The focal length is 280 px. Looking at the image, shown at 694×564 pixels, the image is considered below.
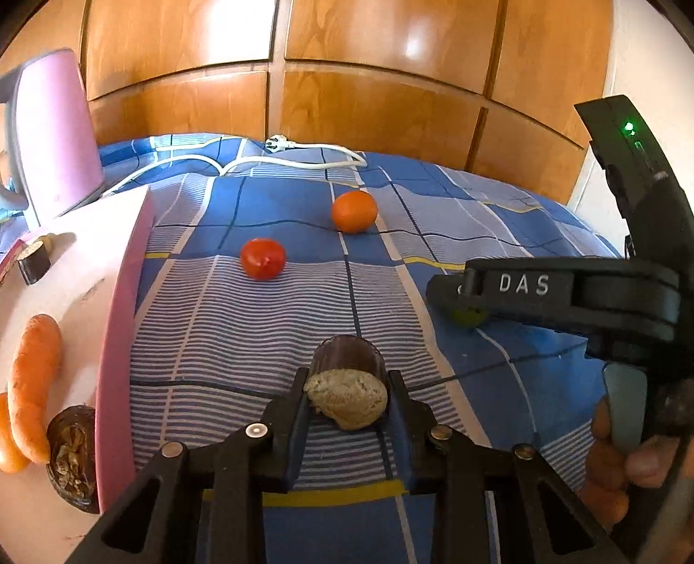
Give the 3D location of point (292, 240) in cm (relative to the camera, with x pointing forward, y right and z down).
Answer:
(21.6, -4.2, -3.2)

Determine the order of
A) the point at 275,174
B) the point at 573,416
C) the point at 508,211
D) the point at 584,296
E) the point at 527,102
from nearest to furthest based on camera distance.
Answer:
the point at 584,296 → the point at 573,416 → the point at 275,174 → the point at 508,211 → the point at 527,102

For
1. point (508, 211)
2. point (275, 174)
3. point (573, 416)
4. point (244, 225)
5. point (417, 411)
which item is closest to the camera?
point (417, 411)

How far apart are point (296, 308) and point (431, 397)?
0.290ft

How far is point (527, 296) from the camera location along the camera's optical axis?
7.3 centimetres

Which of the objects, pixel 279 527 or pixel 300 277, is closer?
pixel 279 527

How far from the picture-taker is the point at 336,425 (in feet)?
0.348

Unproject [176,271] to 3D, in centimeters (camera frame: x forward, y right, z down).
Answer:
(17.1, -11.8, -0.9)

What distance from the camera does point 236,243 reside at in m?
0.205

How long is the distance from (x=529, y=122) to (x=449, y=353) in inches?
23.69

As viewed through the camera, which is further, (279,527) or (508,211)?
(508,211)

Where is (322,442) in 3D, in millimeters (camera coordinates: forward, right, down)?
(99, -10, 64)

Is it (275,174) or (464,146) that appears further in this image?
(464,146)

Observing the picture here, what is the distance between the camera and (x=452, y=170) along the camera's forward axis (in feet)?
1.525

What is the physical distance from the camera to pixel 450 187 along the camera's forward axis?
1.267ft

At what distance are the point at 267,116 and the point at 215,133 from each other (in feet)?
0.308

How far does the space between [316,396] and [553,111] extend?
0.723 m

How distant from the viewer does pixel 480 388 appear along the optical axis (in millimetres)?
125

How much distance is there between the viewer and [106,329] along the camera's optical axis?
0.087 m

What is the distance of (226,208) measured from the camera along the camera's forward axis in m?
0.245

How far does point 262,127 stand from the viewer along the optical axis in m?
0.412

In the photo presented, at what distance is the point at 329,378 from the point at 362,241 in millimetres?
153

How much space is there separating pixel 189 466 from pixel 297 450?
34mm
